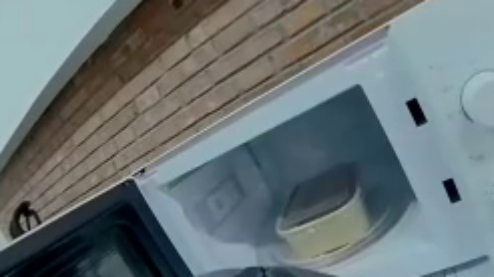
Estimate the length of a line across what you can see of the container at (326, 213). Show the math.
Actual size: about 11.1 cm
Edges: (278, 234), (364, 200)
Size in the image = sqrt((364 - 278)^2 + (234 - 200)^2) = 92 px
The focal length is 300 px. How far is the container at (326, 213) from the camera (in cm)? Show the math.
Depth = focal length * actual size / size in the image = 300 * 11.1 / 92 = 36.2 cm
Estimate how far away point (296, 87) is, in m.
0.27
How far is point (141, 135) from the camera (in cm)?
97.7
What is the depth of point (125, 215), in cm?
33.6
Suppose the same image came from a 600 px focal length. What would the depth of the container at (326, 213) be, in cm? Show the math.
Depth = focal length * actual size / size in the image = 600 * 11.1 / 92 = 72.4 cm
